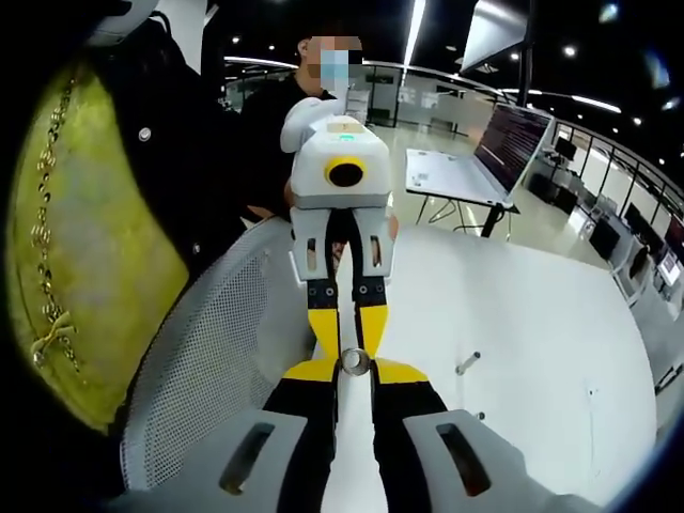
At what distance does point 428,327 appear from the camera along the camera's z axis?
35.4 cm

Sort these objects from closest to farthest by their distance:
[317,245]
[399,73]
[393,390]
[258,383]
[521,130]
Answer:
[393,390]
[317,245]
[258,383]
[521,130]
[399,73]

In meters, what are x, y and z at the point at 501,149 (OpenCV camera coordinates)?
(0.405, -0.302, 0.456)

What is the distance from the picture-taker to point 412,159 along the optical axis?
609mm

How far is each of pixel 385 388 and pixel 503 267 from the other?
550mm

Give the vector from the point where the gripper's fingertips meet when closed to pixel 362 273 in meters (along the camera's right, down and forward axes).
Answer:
(0.005, -0.053, 0.045)

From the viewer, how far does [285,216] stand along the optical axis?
301 mm

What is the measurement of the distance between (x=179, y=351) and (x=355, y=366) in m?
0.178

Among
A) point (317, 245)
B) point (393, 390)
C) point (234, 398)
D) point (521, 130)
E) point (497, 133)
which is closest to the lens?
point (393, 390)

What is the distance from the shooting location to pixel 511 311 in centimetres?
37.8

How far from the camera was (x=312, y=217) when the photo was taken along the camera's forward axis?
18.0 centimetres

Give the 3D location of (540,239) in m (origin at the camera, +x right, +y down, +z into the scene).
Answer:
(2.418, -0.270, 2.146)

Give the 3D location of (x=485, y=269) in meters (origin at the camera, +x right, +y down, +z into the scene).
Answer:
(0.320, 0.021, 0.472)

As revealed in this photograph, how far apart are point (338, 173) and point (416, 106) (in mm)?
5948

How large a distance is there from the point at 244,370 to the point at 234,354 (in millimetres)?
27

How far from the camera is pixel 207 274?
20.6cm

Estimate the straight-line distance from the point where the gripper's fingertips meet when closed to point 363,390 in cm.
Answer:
18.7

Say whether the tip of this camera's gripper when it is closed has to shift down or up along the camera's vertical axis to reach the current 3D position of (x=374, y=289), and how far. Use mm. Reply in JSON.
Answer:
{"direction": "up", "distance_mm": 41}

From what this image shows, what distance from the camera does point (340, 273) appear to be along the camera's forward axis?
44.4 centimetres

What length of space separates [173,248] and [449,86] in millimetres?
6128

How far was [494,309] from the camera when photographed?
0.384m

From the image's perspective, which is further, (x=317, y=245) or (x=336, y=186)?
(x=317, y=245)

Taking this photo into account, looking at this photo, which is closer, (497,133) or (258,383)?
(258,383)

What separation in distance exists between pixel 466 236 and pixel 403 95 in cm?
570.1

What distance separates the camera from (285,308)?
312 mm

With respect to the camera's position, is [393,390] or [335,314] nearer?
[393,390]

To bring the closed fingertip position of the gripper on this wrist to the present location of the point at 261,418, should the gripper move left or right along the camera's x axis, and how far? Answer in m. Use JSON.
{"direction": "left", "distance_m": 0.032}
